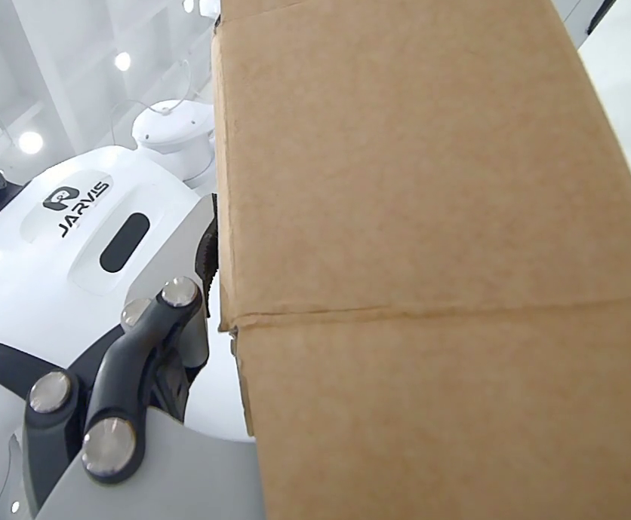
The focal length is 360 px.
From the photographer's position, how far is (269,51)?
0.232 feet

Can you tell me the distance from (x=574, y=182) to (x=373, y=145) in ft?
0.11

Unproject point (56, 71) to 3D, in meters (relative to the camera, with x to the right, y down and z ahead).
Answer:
(-2.989, -2.133, 3.457)

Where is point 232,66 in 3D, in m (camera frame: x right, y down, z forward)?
(-0.018, -0.041, 0.071)

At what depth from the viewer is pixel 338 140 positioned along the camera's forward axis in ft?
0.22

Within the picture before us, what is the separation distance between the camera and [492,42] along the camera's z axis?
0.07m

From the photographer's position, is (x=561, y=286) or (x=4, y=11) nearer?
(x=561, y=286)

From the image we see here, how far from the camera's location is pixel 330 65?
0.07 metres

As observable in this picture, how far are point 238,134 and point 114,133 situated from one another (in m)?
5.99

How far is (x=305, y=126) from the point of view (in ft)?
0.22

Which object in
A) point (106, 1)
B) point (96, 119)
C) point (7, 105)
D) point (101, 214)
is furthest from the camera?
point (96, 119)

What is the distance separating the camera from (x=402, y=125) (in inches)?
2.63

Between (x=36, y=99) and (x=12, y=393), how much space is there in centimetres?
474.9

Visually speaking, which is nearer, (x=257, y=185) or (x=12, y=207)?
(x=257, y=185)

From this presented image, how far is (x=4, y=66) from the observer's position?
300.7cm

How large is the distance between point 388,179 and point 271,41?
0.131 feet

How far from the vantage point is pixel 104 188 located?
1.050 feet

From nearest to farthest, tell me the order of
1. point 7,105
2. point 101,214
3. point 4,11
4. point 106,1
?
point 101,214
point 4,11
point 7,105
point 106,1

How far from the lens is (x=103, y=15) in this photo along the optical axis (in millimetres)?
3793

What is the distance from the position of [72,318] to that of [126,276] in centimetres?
5.5

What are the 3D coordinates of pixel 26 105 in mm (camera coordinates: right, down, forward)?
(-3310, -1721, 3407)

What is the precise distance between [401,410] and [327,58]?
6.4 centimetres

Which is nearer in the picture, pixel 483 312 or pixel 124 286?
pixel 483 312
